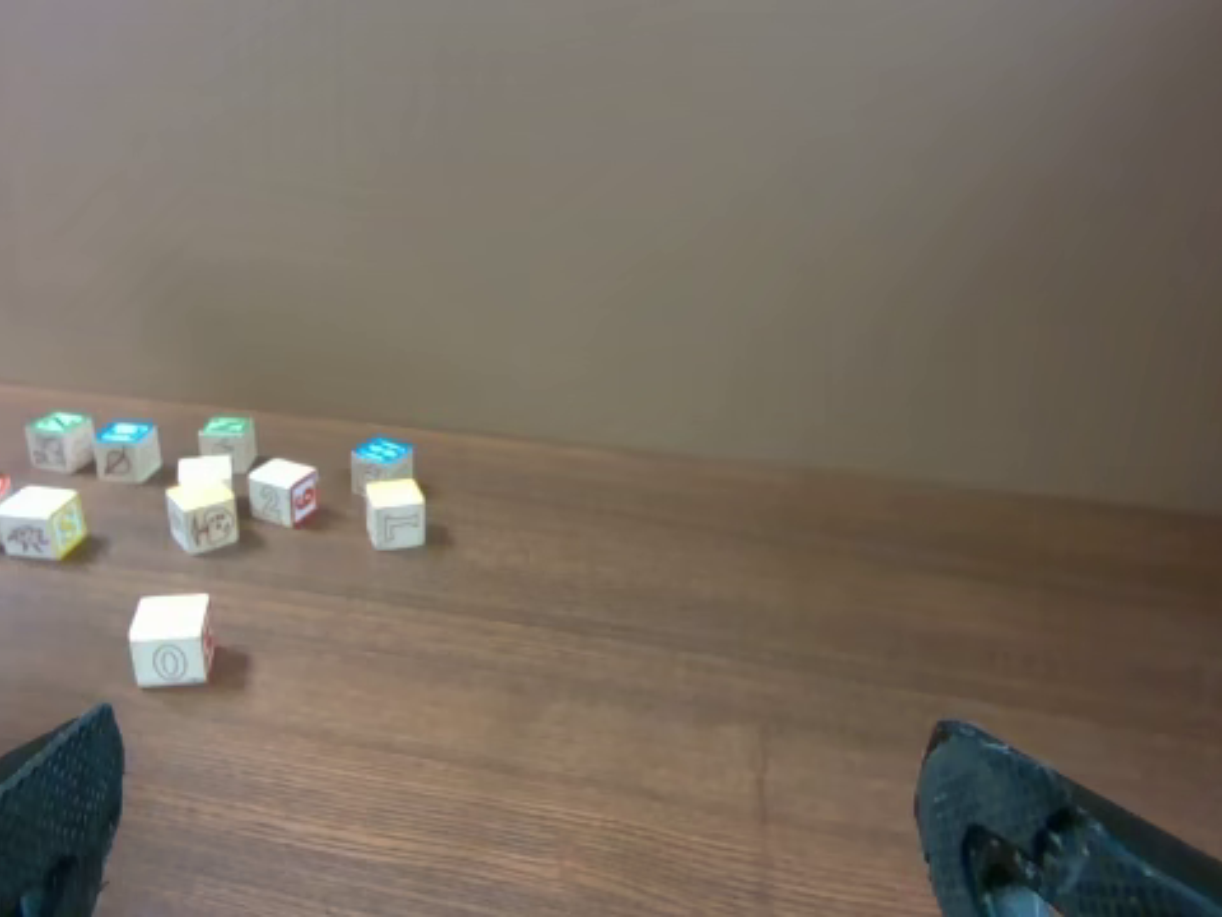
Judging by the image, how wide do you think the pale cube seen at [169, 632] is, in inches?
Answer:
1.3
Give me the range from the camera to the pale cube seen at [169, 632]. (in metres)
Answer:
0.359
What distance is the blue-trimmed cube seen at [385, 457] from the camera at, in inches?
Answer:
20.9
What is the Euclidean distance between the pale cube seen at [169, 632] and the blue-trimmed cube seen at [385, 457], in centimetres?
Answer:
19.9
